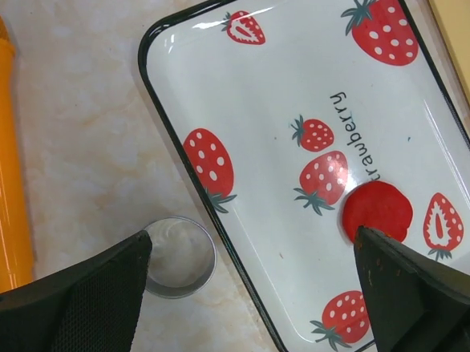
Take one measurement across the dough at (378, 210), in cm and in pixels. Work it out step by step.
Physical size ≈ 7.0 cm
Edge pixels: (341, 212), (412, 210)
Size in the image = √((412 − 341)² + (212 − 210)²) = 71 px
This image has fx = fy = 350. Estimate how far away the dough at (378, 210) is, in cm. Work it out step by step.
Depth = focal length × physical size ÷ size in the image = 350 × 7.0 ÷ 71 = 34.5 cm
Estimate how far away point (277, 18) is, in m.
0.34
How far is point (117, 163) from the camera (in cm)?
31.4
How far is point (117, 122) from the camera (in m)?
0.32
